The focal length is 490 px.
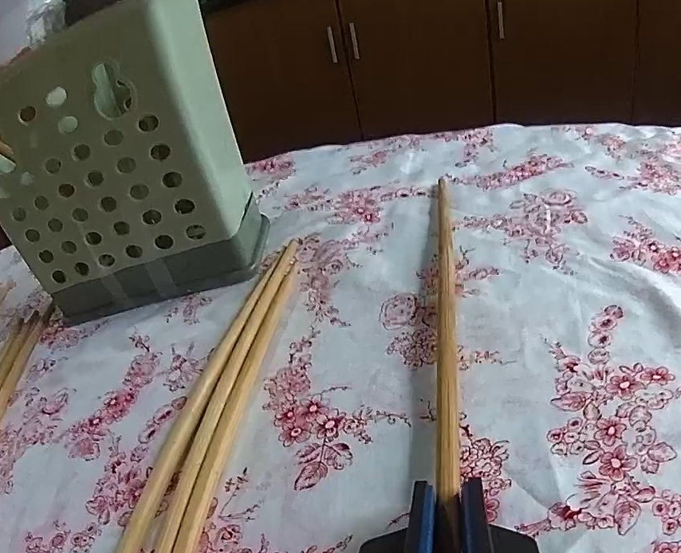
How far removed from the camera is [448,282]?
7.55 inches

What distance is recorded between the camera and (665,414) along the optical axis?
0.403ft

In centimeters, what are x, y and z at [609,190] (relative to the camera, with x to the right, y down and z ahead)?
(14.0, -5.2, 23.4)

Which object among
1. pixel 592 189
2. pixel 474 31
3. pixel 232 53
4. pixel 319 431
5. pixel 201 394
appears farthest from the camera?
pixel 232 53

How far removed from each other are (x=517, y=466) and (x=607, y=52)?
4.502 ft

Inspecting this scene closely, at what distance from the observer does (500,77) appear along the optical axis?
122.6 centimetres

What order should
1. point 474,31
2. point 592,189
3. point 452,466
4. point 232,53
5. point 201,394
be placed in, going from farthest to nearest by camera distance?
point 232,53 > point 474,31 > point 592,189 > point 201,394 > point 452,466

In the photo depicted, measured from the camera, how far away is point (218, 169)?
0.212m

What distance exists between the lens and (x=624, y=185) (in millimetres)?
236

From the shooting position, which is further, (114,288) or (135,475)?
(114,288)

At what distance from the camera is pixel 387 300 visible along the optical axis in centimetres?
19.9

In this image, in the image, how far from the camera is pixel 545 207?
23.0 centimetres

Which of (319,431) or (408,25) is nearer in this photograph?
(319,431)

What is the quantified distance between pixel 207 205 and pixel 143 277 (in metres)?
0.056

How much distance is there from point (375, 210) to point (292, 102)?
1.191 meters

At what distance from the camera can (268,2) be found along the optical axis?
1169 millimetres

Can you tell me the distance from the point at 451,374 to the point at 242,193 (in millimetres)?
145

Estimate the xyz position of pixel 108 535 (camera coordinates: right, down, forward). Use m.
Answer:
(-0.087, 0.083, 0.141)

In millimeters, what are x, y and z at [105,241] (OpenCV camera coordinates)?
(-117, -22, 225)

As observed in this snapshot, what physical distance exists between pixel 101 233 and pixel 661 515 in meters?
0.251

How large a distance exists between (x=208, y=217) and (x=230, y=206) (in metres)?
0.012

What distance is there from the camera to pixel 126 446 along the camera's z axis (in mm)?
171

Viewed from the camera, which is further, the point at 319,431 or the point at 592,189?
the point at 592,189
